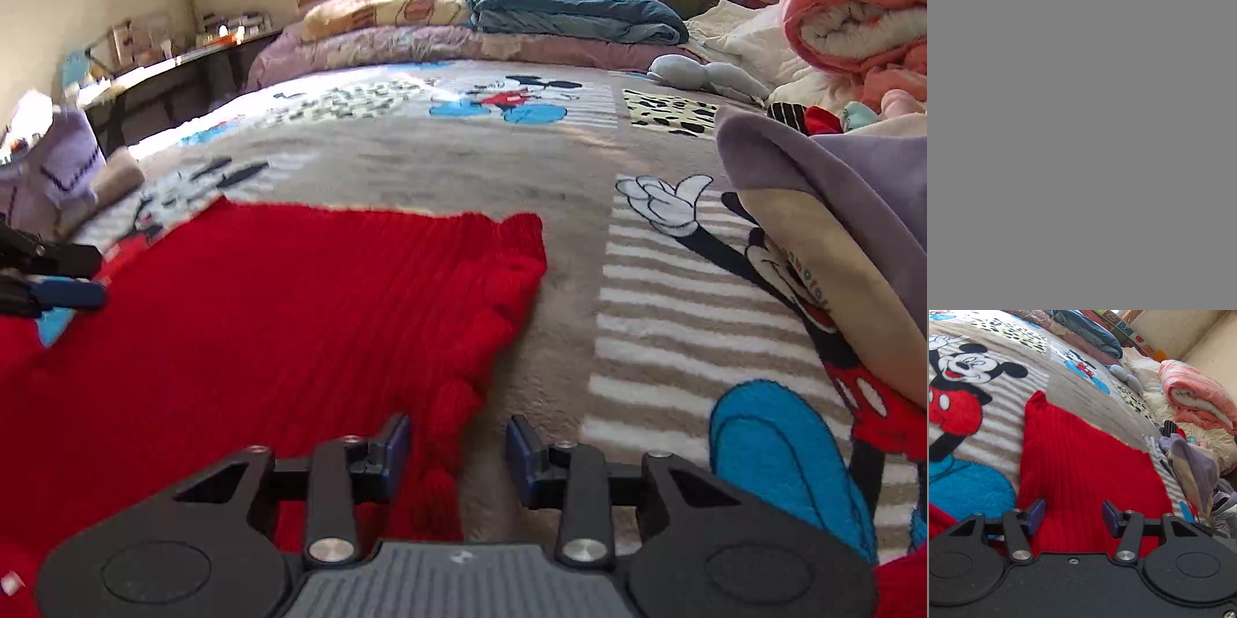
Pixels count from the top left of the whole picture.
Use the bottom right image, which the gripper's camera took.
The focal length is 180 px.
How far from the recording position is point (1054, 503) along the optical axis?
0.151 meters

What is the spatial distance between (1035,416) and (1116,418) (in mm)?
265

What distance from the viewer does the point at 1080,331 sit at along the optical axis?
876 mm

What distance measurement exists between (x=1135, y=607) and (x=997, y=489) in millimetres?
132

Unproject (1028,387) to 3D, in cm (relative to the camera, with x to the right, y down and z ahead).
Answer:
(-9.0, -12.8, 26.2)

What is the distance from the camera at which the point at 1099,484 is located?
21.2cm

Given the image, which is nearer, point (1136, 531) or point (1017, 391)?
point (1136, 531)

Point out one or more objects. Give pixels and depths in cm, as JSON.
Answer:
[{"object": "fuzzy fleece blanket", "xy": [997, 442], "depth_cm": 16.2}]

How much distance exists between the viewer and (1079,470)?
0.200 m

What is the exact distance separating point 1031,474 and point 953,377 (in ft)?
0.597

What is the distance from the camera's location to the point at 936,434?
0.118 m

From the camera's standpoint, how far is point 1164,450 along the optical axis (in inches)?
21.28

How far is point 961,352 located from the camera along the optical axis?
0.211 m

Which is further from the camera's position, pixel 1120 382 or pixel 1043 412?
pixel 1120 382

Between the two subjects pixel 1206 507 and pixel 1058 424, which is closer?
pixel 1058 424

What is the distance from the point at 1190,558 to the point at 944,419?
8.42 inches

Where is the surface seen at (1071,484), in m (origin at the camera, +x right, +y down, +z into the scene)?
(-0.012, 0.021, 0.179)

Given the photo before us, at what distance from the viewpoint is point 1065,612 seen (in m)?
0.036
